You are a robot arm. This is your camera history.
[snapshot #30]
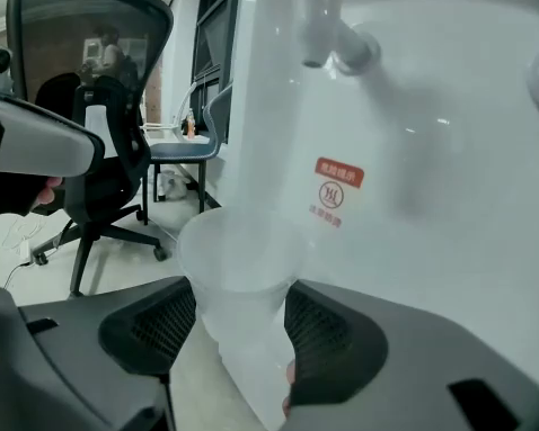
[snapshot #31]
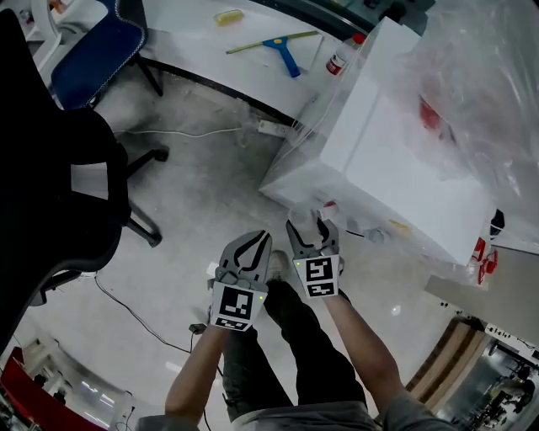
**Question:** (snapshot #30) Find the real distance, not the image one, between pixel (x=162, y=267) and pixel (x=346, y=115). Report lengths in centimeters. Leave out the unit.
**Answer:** 81.6

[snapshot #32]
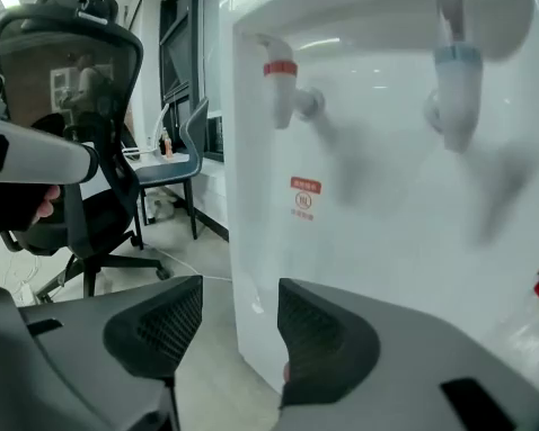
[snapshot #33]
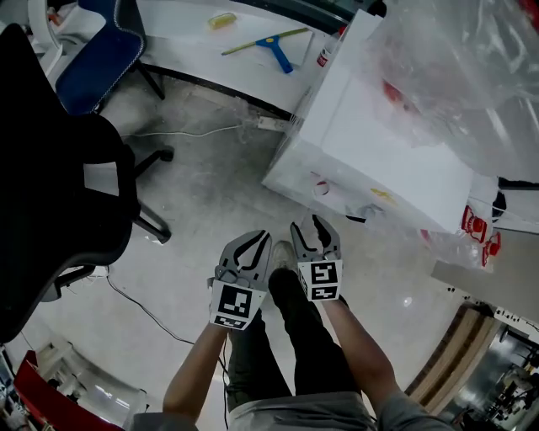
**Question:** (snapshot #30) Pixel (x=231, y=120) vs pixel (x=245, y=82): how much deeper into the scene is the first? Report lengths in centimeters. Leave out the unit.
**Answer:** 2.7

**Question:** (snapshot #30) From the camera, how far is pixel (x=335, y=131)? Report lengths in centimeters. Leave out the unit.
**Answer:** 10.1

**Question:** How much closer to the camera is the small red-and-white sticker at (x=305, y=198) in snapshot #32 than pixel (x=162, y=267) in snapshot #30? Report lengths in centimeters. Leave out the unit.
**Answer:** 47.2

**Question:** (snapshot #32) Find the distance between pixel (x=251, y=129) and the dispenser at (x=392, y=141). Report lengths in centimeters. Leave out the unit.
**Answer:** 13.7

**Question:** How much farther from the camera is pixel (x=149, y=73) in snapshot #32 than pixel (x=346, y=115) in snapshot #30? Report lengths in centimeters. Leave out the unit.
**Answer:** 134.1

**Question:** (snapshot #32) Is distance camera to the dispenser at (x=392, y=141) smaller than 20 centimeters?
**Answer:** yes

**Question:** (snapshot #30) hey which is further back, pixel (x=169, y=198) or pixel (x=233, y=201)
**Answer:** pixel (x=169, y=198)

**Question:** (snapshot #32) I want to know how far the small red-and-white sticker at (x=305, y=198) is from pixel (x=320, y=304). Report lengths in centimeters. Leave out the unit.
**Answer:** 12.3

